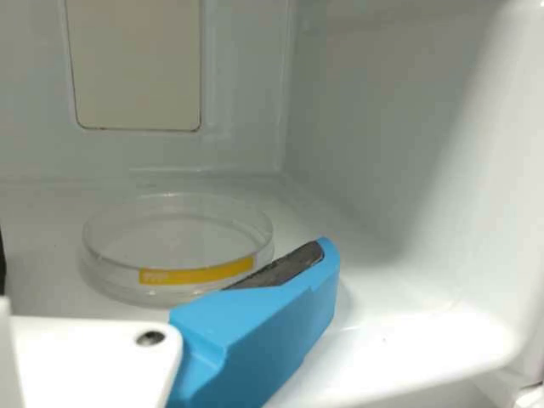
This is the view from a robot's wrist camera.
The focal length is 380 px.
Comparing the spot at pixel <22, 41> and the spot at pixel <244, 167>, the smaller distance from the camera belongs to the spot at pixel <22, 41>.
Along the camera's viewing axis, the spot at pixel <216, 116> is 32.5 centimetres out.
The spot at pixel <103, 124> is at a depth of 30.3 centimetres.
Of the pair the spot at pixel <184, 147> and the spot at pixel <83, 26>, the one farther out is the spot at pixel <184, 147>.
The spot at pixel <139, 109> lies at roughly 30.8 centimetres from the camera.
distance from the spot at pixel <103, 124> to the spot at pixel <139, 109> is roughly 3.0 centimetres
